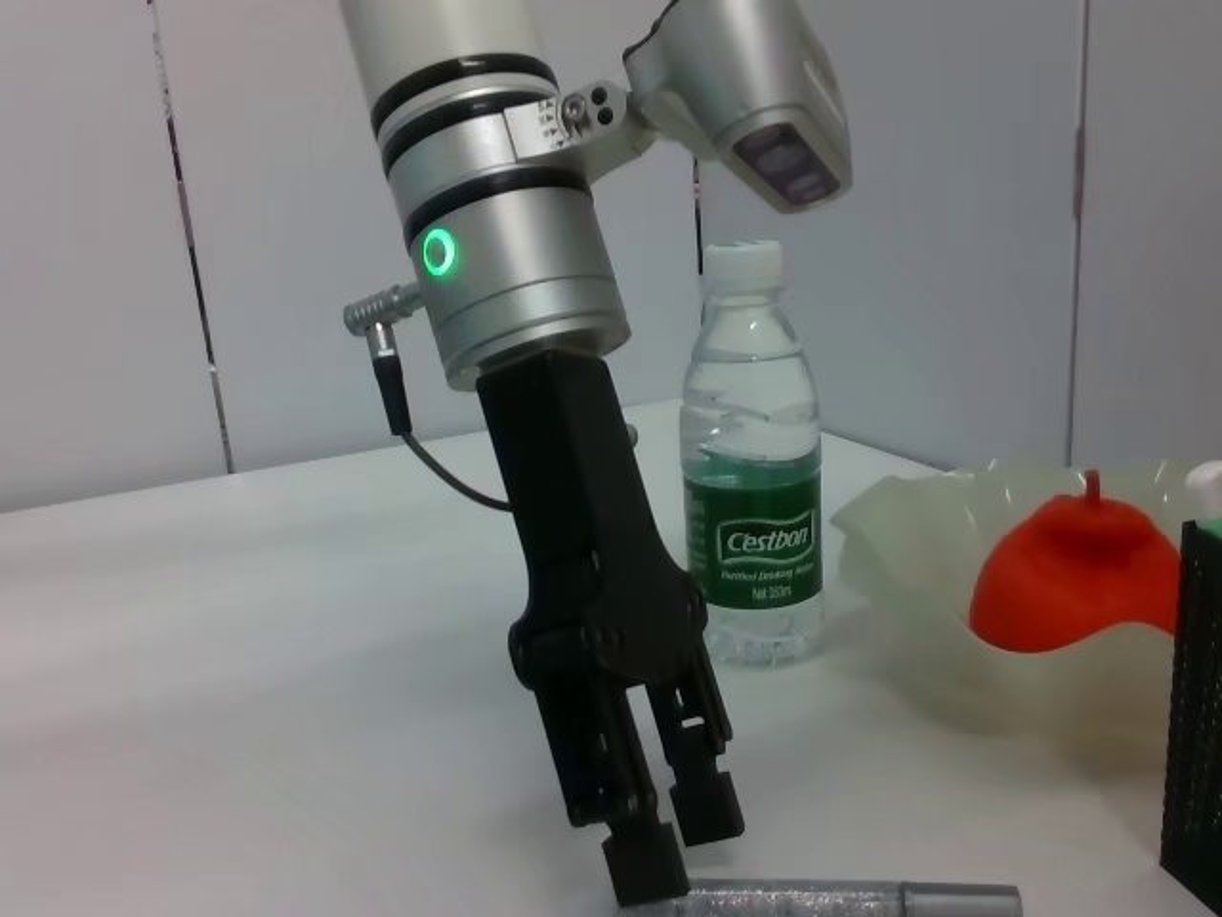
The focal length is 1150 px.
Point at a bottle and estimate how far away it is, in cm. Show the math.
Location: (749, 421)
Edges: (747, 245), (753, 665)
Size in the image = sqrt((753 - 747)**2 + (665 - 245)**2) = 420 px
Physical size ~ 17.4 cm
Depth = focal length * physical size / size in the image = 1150 * 17.4 / 420 = 47.6 cm
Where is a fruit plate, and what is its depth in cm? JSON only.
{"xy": [923, 535], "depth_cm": 53.2}
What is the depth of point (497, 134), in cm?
32.0
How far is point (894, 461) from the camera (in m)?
0.78
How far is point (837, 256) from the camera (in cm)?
81.6
